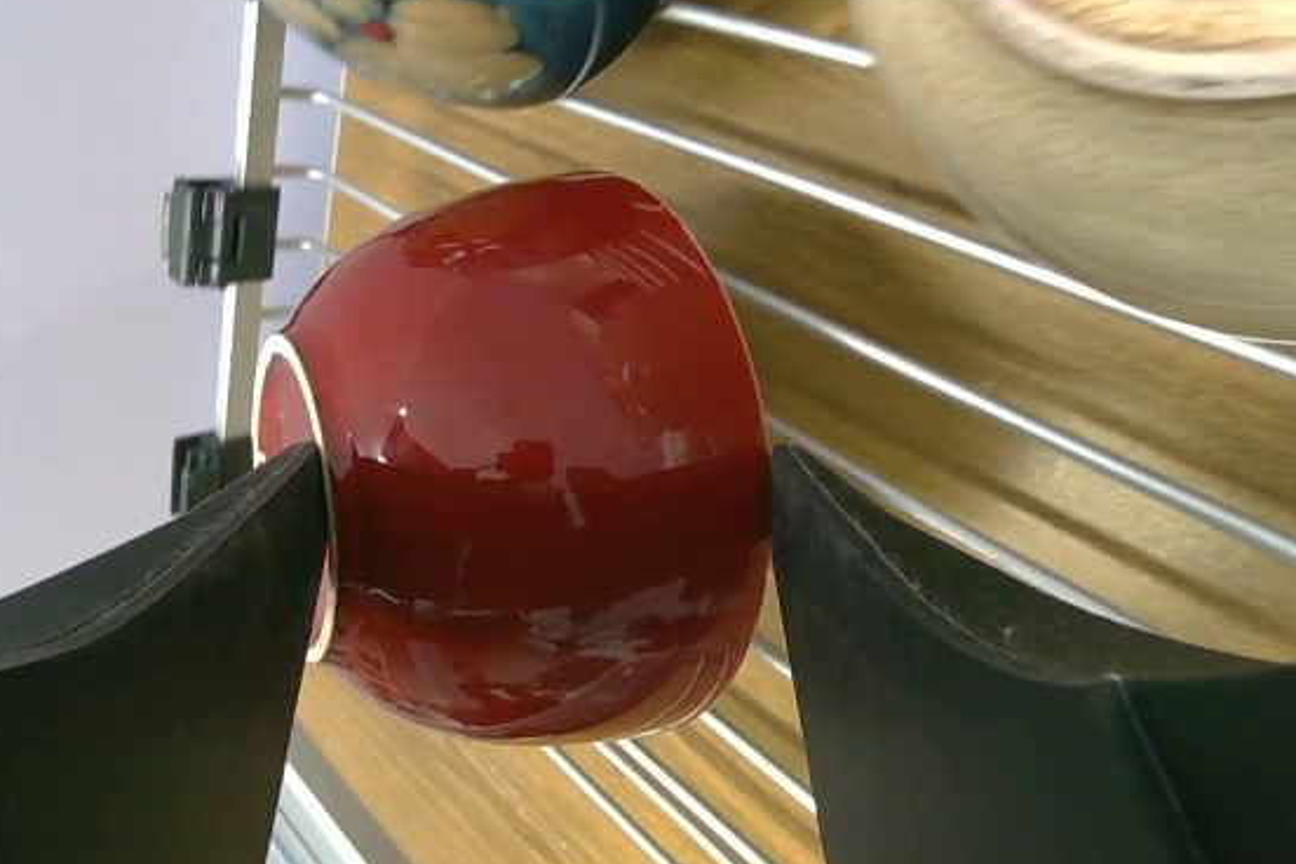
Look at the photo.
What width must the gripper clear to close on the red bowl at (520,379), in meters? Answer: about 0.067 meters
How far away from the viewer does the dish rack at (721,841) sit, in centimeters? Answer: about 27.0 centimeters
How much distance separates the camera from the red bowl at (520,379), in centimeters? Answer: about 13.1 centimeters
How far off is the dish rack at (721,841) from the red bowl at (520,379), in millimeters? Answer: about 204 millimeters
